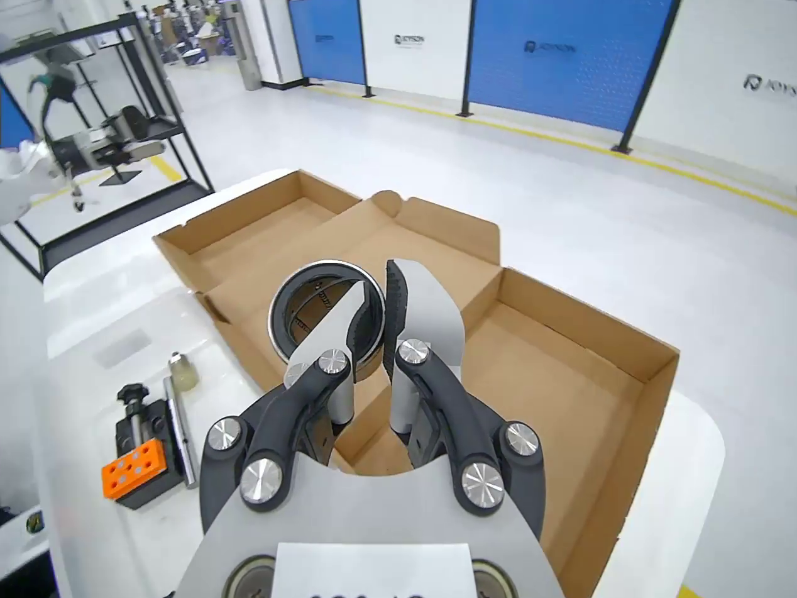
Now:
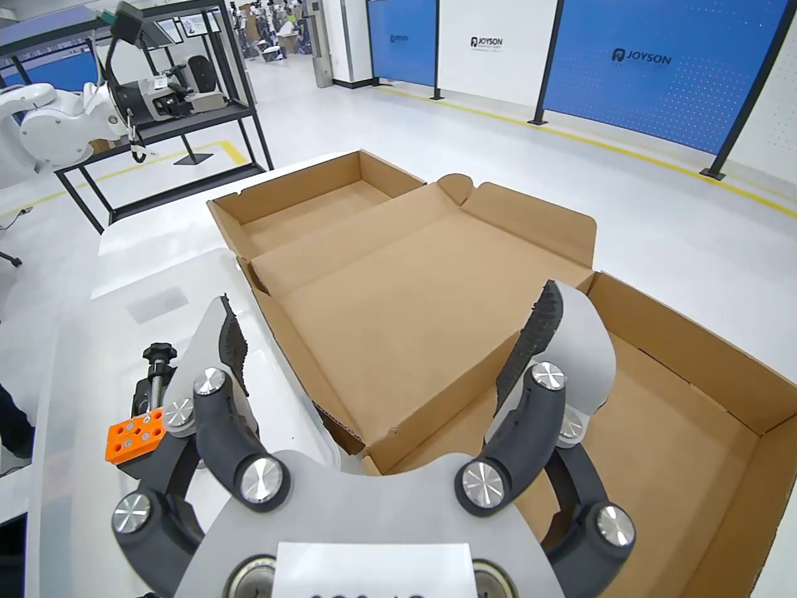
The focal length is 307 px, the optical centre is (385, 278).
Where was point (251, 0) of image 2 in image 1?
[165, 2]
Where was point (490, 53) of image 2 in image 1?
[414, 50]
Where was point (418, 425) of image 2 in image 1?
[374, 413]
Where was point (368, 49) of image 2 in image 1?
[294, 49]
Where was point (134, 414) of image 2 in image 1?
[120, 452]
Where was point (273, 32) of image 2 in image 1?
[192, 33]
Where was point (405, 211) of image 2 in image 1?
[345, 230]
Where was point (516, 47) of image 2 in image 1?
[438, 43]
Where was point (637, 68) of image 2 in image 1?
[549, 57]
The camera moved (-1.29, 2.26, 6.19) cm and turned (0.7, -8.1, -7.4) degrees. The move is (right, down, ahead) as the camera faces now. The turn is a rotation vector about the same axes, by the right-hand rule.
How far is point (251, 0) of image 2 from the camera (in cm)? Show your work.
Match in image 1: (165, 2)
Lens distortion: too large to triangulate
Depth ≈ 435.9 cm
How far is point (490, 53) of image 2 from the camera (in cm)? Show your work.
Match in image 1: (414, 50)
Lens distortion: too large to triangulate
Depth ≈ 291.4 cm
